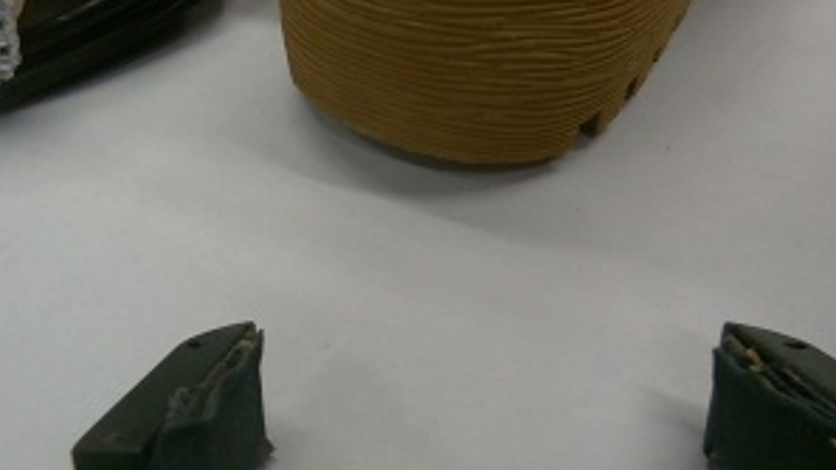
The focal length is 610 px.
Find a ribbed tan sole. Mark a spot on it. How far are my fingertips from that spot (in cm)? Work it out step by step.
Where the fingertips would meet: pixel (480, 361), depth: about 11.2 cm
Ribbed tan sole: pixel (468, 74), depth: about 11.8 cm
Forward = object depth - fingertip depth = 11.8 - 11.2 = 0.6 cm
Right of the fingertips: about -0.2 cm
Down from the fingertips: about -5.5 cm
Total distance = sqrt(forward^2 + right^2 + down^2) = sqrt(0.6^2 + (-0.2)^2 + (-5.5)^2) = 5.5 cm
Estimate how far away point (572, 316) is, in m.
0.120
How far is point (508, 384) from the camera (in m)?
0.111
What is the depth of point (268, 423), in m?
0.107
